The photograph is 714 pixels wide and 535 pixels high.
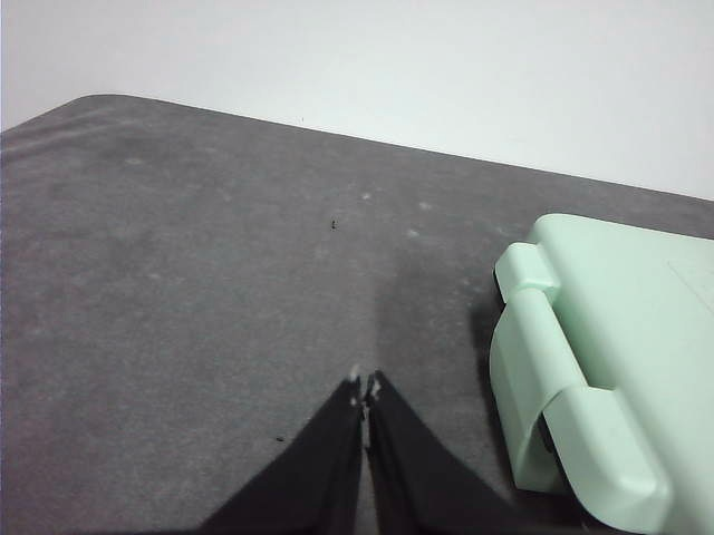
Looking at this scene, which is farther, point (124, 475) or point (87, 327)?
point (87, 327)

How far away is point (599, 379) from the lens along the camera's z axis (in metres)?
0.220

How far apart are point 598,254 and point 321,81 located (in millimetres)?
483

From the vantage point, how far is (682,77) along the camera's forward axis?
654 millimetres

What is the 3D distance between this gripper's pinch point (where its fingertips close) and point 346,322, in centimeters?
22.6

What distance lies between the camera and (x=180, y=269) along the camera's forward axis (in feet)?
1.206

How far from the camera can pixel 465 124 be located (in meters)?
0.696

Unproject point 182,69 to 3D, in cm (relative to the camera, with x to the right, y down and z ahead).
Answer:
(-24.0, -26.1, 66.8)

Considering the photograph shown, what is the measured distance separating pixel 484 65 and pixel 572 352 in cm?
51.6

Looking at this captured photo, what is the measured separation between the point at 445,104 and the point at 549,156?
0.168 meters

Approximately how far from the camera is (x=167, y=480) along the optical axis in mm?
229

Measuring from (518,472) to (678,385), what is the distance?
8.7cm

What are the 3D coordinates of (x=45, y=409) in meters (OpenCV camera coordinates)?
(-0.157, 0.069, 0.250)

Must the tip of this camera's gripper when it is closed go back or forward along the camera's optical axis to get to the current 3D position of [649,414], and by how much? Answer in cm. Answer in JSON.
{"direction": "forward", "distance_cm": 7.0}

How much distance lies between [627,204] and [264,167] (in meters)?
0.460

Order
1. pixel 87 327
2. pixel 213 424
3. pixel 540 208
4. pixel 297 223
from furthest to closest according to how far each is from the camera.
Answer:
1. pixel 540 208
2. pixel 297 223
3. pixel 87 327
4. pixel 213 424

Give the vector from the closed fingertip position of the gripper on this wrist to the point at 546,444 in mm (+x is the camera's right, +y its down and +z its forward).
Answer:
(74, 44, 90)

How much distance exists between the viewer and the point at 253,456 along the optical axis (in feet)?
0.814

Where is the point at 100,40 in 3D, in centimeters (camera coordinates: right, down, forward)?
(-33.8, -29.1, 65.0)

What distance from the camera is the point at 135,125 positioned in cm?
59.6

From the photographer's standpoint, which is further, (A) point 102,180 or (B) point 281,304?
(A) point 102,180

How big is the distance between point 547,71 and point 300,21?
32.0 centimetres

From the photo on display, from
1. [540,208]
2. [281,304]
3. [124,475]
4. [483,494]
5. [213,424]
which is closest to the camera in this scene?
[483,494]

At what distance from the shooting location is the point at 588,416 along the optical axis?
19.7 centimetres

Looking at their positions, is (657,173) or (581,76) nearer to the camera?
(581,76)

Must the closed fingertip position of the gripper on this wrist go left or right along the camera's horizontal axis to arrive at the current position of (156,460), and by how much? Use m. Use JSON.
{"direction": "left", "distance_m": 0.098}

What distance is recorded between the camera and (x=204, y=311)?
1.090 feet
